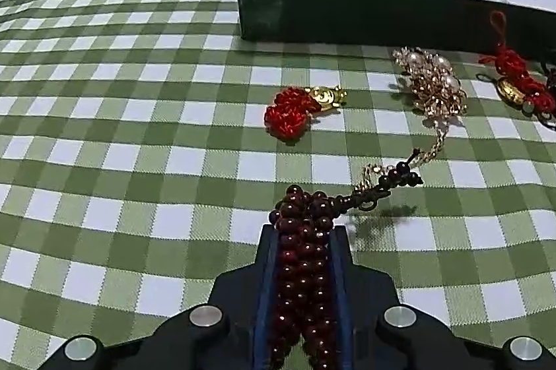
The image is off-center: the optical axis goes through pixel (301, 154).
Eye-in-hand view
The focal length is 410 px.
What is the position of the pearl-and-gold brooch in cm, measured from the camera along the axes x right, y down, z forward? 5.9, -2.6, 18.4
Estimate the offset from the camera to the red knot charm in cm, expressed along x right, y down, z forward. -0.4, -1.2, 16.9
